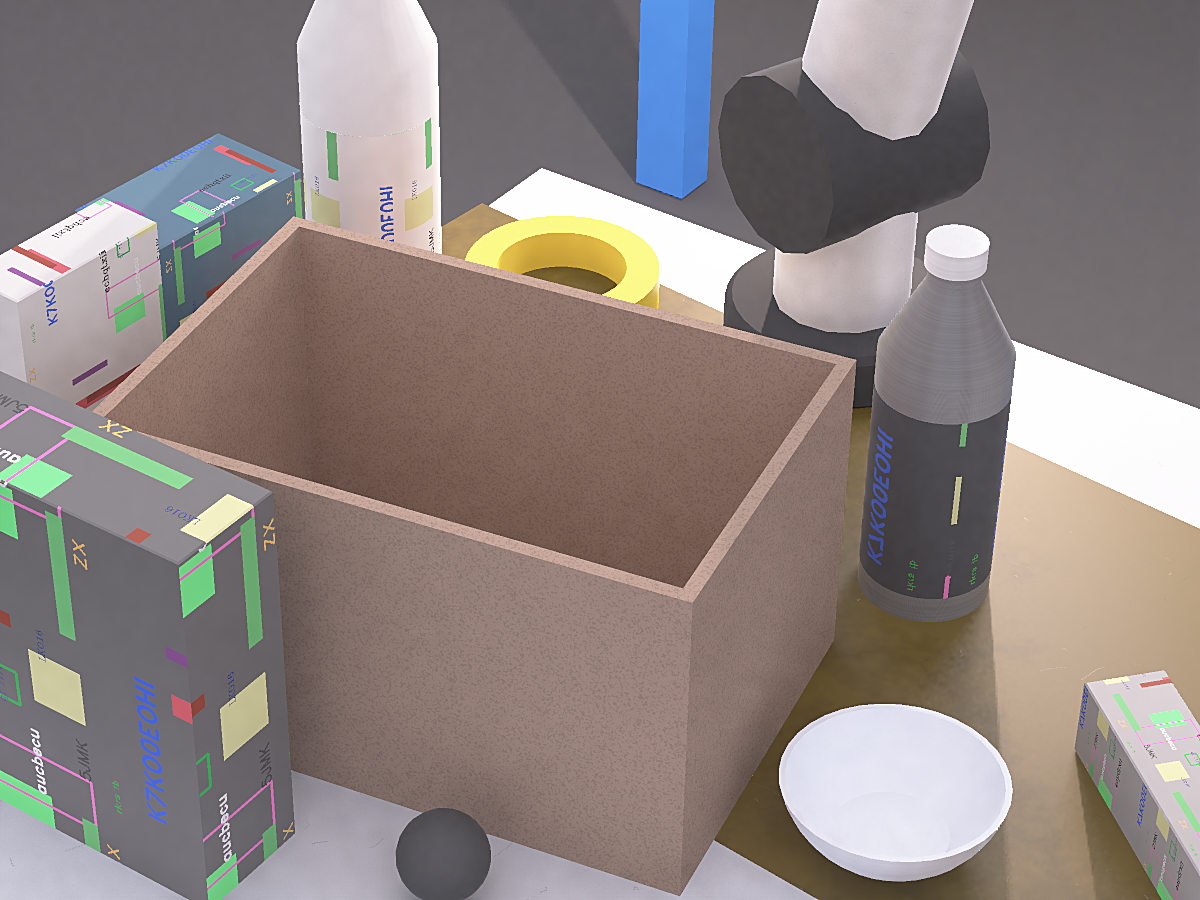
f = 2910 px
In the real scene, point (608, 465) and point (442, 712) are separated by 0.2 m, point to point.
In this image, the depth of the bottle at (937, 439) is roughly 1.4 m.
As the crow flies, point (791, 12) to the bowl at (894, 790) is 2.3 m.
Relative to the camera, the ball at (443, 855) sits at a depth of 1.3 m.
